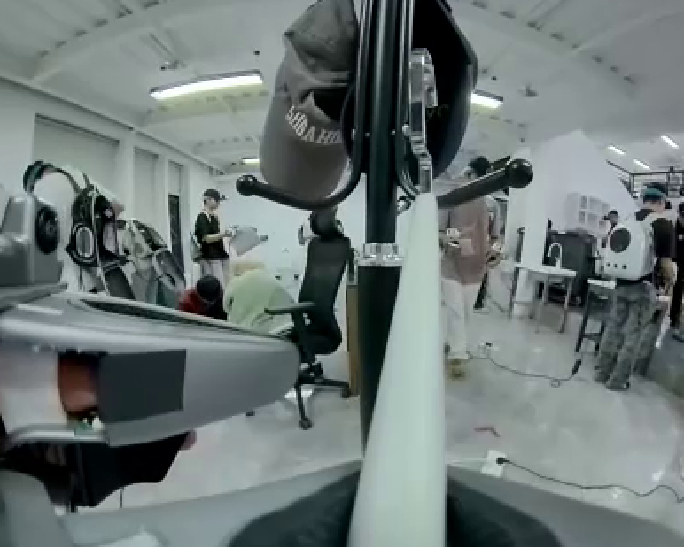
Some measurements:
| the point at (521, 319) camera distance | 3.28 m |
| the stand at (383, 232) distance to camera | 0.27 m |
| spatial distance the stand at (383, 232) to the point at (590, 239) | 4.15 m |
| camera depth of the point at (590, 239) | 2.74 m |
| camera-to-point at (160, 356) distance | 0.07 m |
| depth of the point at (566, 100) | 2.28 m |
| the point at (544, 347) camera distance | 2.25 m |
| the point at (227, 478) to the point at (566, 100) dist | 4.53 m |
